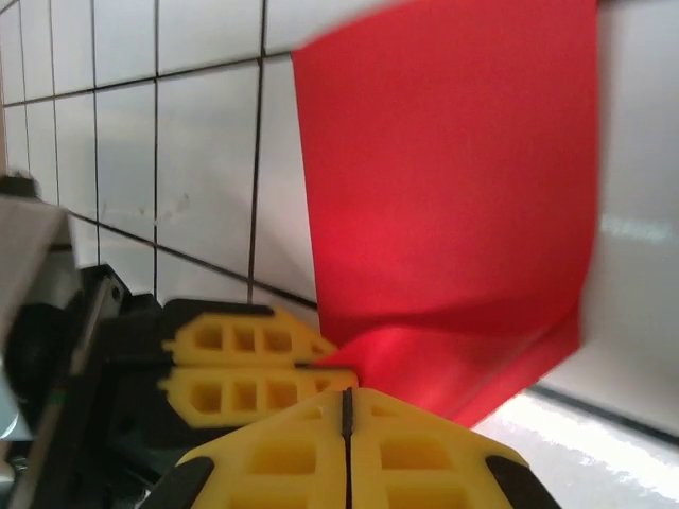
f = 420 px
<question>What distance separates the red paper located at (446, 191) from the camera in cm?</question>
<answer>12.9 centimeters.</answer>
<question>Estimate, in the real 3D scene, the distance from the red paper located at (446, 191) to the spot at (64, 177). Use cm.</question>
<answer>37.5 centimeters.</answer>
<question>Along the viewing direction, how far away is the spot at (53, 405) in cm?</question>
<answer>12.6 centimeters.</answer>
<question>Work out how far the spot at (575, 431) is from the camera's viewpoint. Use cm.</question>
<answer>11.1 centimeters.</answer>
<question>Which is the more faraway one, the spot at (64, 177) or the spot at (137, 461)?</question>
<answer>The spot at (64, 177).</answer>
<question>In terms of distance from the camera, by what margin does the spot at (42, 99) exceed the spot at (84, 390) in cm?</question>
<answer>27.1 centimeters.</answer>
